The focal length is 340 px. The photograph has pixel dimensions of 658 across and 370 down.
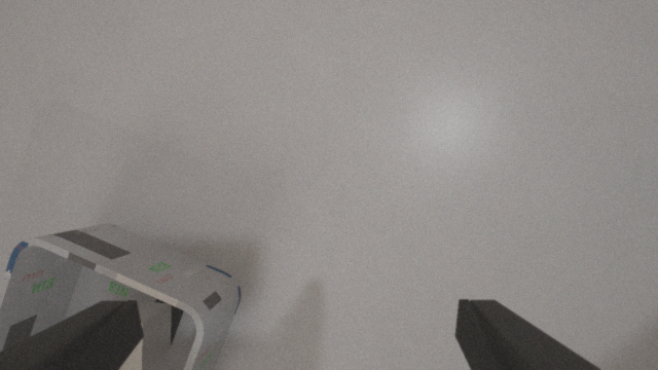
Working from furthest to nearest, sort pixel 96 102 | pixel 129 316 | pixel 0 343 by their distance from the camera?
pixel 96 102 > pixel 0 343 > pixel 129 316

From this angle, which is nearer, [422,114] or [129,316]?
[129,316]

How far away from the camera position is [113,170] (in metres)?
0.271

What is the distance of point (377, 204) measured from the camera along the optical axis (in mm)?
251

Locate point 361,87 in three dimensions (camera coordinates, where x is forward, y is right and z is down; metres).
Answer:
(0.249, 0.024, -0.071)

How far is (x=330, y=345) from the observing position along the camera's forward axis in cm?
25.8

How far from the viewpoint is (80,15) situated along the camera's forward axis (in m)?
0.269

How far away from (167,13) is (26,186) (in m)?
0.181

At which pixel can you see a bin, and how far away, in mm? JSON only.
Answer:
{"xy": [131, 261], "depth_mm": 226}

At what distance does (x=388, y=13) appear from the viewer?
9.66 inches

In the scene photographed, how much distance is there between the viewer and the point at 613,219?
0.772 feet

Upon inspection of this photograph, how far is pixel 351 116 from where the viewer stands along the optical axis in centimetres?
25.1

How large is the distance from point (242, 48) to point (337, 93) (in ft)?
0.261

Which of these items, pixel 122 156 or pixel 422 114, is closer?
pixel 422 114

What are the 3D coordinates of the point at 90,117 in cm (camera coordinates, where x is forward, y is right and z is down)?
(27.1, -18.8, -5.3)

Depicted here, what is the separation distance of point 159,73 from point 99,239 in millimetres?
130

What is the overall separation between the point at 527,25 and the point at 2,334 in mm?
408

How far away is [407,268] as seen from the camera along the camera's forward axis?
0.250 meters
